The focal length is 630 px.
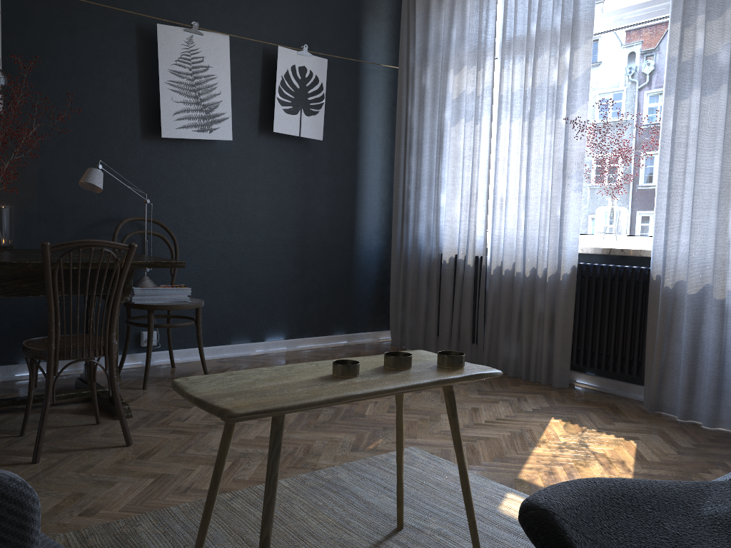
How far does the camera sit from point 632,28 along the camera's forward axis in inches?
147

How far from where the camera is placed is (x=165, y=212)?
3.96 metres

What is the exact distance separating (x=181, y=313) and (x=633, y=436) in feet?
8.96

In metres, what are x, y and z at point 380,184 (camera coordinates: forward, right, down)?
(5.00, 0.12, -0.79)

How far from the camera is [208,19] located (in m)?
4.02

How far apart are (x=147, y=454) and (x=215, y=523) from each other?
67 cm

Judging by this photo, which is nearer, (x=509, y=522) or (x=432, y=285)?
(x=509, y=522)

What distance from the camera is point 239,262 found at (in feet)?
14.1

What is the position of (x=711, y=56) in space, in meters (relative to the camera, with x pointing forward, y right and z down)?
(3.00, 1.64, -1.08)

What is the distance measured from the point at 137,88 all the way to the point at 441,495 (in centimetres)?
298

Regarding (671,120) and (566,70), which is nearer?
(671,120)

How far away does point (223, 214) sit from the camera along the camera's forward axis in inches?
165

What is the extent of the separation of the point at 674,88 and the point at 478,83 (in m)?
1.31

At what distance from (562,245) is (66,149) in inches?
113

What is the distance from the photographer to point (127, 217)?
3.81m

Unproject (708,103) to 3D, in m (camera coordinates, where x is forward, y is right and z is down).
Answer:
(3.01, 1.63, -0.86)

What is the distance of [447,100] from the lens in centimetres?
444

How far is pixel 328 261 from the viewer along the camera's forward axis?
476cm

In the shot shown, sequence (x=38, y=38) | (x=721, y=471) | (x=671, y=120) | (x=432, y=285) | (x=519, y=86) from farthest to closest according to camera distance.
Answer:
1. (x=432, y=285)
2. (x=519, y=86)
3. (x=38, y=38)
4. (x=671, y=120)
5. (x=721, y=471)

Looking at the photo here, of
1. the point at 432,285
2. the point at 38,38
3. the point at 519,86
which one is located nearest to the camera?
the point at 38,38

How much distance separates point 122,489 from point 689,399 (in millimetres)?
2611

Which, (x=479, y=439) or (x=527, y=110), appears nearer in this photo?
(x=479, y=439)

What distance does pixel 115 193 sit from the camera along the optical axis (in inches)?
148
